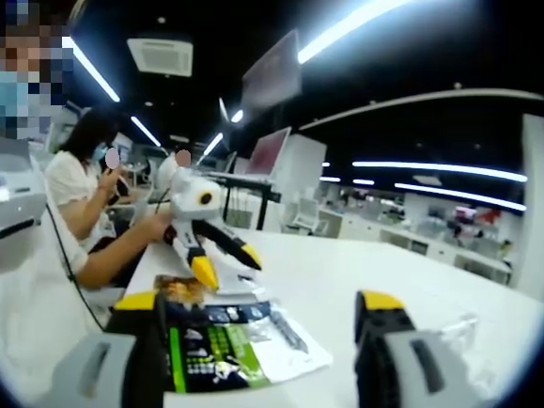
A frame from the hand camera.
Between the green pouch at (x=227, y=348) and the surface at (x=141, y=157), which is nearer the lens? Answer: the green pouch at (x=227, y=348)
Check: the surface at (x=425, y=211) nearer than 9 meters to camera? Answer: yep
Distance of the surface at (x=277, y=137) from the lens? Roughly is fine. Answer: about 0.9 meters
